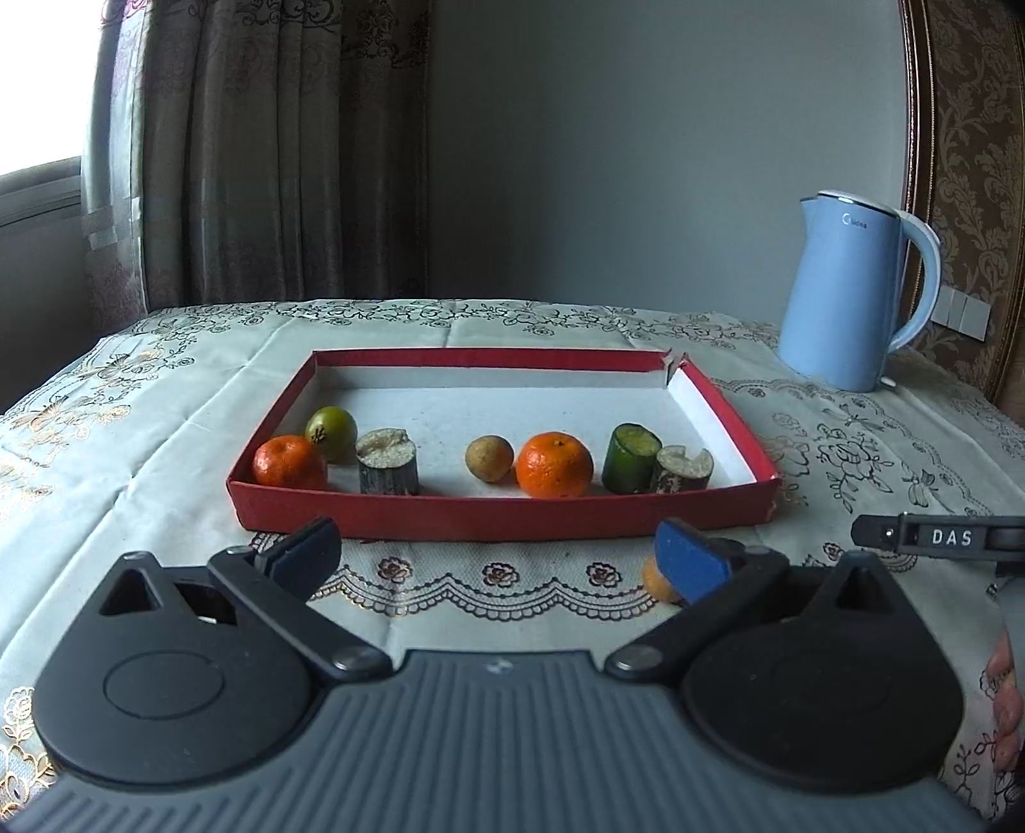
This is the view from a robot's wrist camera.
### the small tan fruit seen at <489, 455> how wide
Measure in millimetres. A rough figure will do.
28

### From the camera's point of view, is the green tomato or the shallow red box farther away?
shallow red box

